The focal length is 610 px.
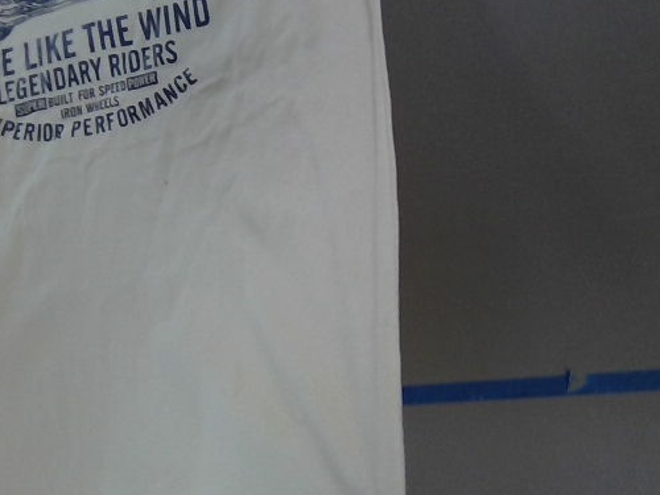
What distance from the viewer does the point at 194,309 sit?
302mm

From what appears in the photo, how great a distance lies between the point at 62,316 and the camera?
0.33 meters

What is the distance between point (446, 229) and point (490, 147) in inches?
1.84

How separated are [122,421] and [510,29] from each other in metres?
0.28

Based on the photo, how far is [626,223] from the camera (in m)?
0.29

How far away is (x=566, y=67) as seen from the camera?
30.0 centimetres

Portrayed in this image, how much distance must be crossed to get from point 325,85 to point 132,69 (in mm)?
114

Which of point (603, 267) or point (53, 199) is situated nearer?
point (603, 267)

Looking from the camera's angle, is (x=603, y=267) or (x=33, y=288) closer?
(x=603, y=267)

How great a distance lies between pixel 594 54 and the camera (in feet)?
0.97

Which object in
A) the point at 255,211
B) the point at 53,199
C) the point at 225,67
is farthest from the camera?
the point at 53,199

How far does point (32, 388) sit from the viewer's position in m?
0.33

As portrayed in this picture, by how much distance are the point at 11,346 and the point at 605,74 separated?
342mm

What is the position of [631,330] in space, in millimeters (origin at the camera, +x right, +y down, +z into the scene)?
(147, 41, 296)

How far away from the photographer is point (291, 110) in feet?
0.99

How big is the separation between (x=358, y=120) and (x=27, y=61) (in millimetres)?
199

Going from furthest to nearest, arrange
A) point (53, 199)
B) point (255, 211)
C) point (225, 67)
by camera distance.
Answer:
point (53, 199), point (225, 67), point (255, 211)

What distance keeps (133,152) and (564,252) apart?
23.1 cm

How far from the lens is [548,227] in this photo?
303mm

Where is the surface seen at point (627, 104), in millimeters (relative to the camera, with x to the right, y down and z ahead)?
(145, -70, 294)

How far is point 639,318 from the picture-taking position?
295mm

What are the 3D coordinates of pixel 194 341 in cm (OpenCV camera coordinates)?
(-6.6, 4.6, 29.9)

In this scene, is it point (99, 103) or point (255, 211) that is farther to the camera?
point (99, 103)
